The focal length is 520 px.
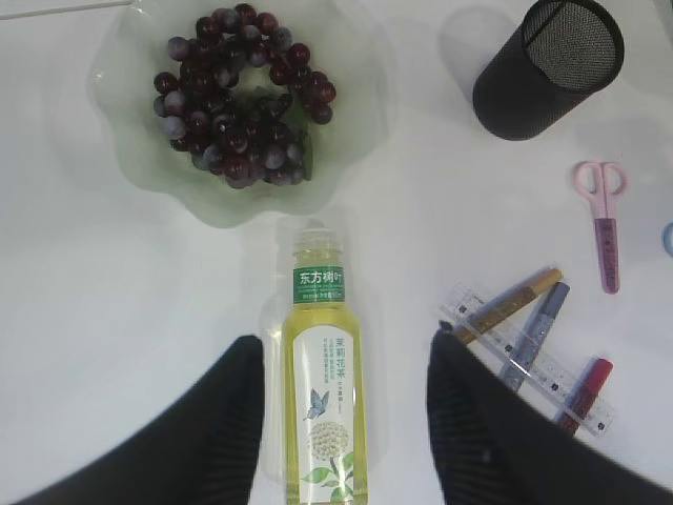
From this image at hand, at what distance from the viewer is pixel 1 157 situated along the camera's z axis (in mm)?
428

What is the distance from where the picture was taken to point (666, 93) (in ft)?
1.69

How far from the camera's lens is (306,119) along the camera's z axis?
43.5cm

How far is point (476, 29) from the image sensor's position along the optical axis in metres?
0.50

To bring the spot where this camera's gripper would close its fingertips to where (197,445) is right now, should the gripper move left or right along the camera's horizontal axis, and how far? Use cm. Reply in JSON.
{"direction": "left", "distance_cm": 2.2}

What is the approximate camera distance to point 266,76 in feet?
1.47

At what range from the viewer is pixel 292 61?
1.413 feet

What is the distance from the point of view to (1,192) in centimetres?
42.4

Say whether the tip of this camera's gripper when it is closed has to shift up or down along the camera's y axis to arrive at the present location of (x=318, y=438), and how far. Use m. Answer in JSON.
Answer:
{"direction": "down", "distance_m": 0.110}

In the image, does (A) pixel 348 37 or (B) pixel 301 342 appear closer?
(B) pixel 301 342

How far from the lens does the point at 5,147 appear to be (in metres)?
0.43

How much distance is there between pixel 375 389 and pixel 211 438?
37.0 cm

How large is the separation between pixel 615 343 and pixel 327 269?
272 millimetres

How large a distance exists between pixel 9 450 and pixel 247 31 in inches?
14.56

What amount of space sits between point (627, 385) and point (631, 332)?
0.05m

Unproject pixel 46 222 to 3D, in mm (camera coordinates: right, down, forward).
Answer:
(-236, -10, 424)

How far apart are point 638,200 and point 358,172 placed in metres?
0.27

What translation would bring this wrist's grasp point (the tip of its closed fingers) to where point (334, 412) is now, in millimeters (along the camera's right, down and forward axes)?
(-4, 94, 245)

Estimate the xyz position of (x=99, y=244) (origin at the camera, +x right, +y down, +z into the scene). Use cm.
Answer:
(-19.4, 0.8, 42.6)

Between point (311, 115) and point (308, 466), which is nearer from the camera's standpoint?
point (308, 466)

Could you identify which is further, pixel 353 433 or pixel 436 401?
pixel 353 433

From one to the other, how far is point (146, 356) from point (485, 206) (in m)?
0.32

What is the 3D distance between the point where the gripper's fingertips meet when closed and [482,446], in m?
0.04

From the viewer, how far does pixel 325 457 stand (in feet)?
1.18

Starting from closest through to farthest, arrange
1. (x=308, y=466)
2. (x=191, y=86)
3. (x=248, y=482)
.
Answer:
(x=248, y=482), (x=308, y=466), (x=191, y=86)

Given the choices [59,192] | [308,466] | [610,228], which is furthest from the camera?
[610,228]

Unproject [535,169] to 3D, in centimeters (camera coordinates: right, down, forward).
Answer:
(18.5, -6.1, 48.3)
